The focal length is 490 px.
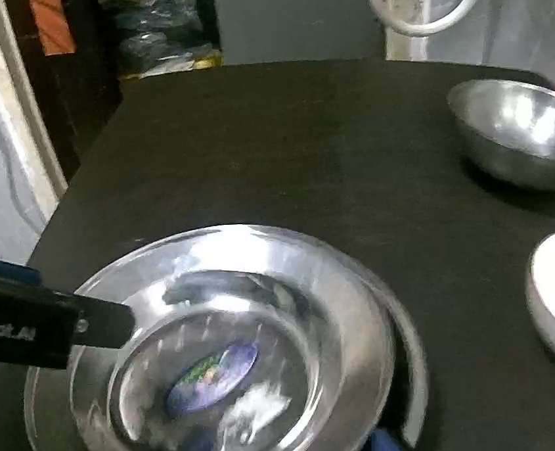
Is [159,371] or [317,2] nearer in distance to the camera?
[159,371]

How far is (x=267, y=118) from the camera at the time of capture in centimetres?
43.6

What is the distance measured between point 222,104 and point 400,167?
0.651ft

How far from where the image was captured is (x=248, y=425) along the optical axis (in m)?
0.173

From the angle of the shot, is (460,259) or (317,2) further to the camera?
(317,2)

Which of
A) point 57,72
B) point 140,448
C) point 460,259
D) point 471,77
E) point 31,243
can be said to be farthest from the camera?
point 57,72

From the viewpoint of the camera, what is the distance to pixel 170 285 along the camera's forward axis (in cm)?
22.8

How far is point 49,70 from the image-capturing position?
0.943m

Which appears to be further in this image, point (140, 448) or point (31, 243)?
point (31, 243)

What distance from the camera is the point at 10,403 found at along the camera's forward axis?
0.226 m

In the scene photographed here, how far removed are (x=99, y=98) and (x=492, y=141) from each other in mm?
1490

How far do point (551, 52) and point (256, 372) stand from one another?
20.86 inches

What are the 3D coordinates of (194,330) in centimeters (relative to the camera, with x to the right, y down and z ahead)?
(-3.7, 4.6, 21.4)

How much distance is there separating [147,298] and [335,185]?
169 mm

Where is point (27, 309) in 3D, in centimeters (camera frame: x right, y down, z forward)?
(-7.1, 2.1, 12.4)

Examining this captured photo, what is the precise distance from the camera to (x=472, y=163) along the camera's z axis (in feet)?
1.174

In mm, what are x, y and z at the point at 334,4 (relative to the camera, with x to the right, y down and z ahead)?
(125, -520, 1056)

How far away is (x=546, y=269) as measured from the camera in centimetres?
21.7

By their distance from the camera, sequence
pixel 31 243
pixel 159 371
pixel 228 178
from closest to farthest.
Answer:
1. pixel 159 371
2. pixel 228 178
3. pixel 31 243

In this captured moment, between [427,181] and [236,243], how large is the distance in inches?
6.83

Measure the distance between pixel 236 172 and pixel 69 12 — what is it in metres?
1.341

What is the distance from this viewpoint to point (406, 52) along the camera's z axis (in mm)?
787

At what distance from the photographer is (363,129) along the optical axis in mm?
406
